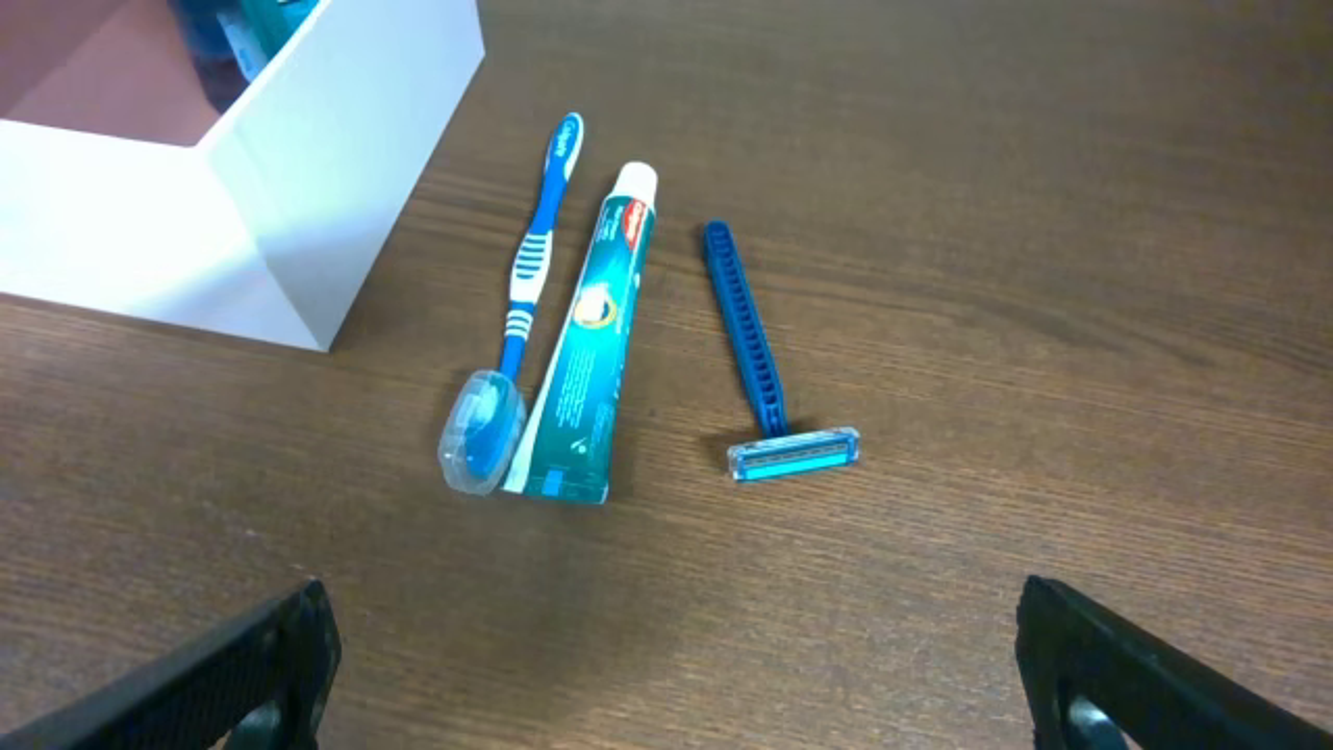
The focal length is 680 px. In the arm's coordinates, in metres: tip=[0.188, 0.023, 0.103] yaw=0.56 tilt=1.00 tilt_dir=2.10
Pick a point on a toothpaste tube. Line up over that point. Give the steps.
Toothpaste tube: pixel (563, 459)
Where the gripper would land: (636, 713)
Error right in the picture ≈ -0.026 m
Error up in the picture ≈ 0.073 m
Picture right, in the arm's axes = (cos(yaw), sin(yaw)) = (cos(0.56), sin(0.56)) = (0.847, 0.531)
Picture up, in the arm's axes = (-sin(yaw), cos(yaw)) = (-0.531, 0.847)
Move = error right · picture right + error up · picture up = -0.026 · (0.847, 0.531) + 0.073 · (-0.531, 0.847) = (-0.061, 0.048) m
New position = tip + move = (0.188, 0.023) + (-0.061, 0.048) = (0.127, 0.071) m
Distance to move = √((-0.061)² + 0.048²) = 0.078 m
Lined up to begin with (within 0.02 m)? 0.078 ≥ 0.02, so no
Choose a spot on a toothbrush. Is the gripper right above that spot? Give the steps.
Toothbrush: pixel (484, 428)
Where the gripper would land: (636, 713)
Error right in the picture ≈ -0.050 m
Error up in the picture ≈ 0.078 m
Picture right, in the arm's axes = (cos(yaw), sin(yaw)) = (cos(0.56), sin(0.56)) = (0.847, 0.531)
Picture up, in the arm's axes = (-sin(yaw), cos(yaw)) = (-0.531, 0.847)
Move = error right · picture right + error up · picture up = -0.050 · (0.847, 0.531) + 0.078 · (-0.531, 0.847) = (-0.084, 0.040) m
New position = tip + move = (0.188, 0.023) + (-0.084, 0.040) = (0.104, 0.063) m
Distance to move = √((-0.084)² + 0.040²) = 0.093 m
Lined up (within 0.02 m)? 0.093 ≥ 0.02, so no
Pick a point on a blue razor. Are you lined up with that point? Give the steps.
Blue razor: pixel (784, 455)
Where the gripper would land: (636, 713)
Error right in the picture ≈ 0.045 m
Error up in the picture ≈ 0.074 m
Picture right, in the arm's axes = (cos(yaw), sin(yaw)) = (cos(0.56), sin(0.56)) = (0.847, 0.531)
Picture up, in the arm's axes = (-sin(yaw), cos(yaw)) = (-0.531, 0.847)
Move = error right · picture right + error up · picture up = 0.045 · (0.847, 0.531) + 0.074 · (-0.531, 0.847) = (-0.001, 0.087) m
New position = tip + move = (0.188, 0.023) + (-0.001, 0.087) = (0.187, 0.110) m
Distance to move = √((-0.001)² + 0.087²) = 0.087 m
Lined up (within 0.02 m)? 0.087 ≥ 0.02, so no
